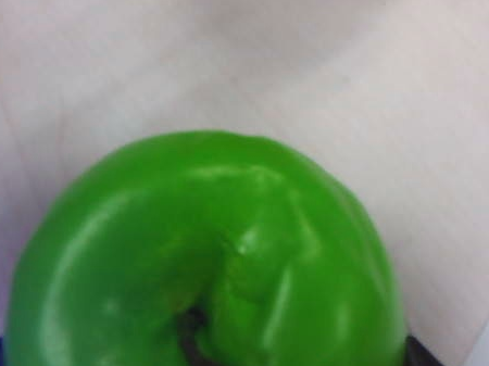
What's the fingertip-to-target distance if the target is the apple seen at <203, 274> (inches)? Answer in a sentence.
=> Measured from the fingertips, the apple seen at <203, 274> is 0.7in away.
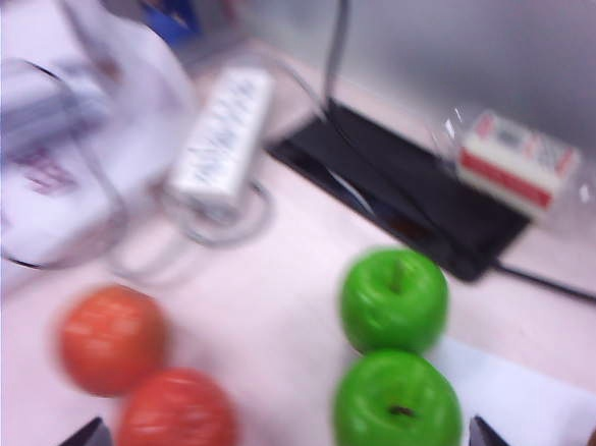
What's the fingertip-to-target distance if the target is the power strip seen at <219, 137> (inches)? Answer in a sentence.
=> Measured from the fingertips, the power strip seen at <219, 137> is 15.7in away.
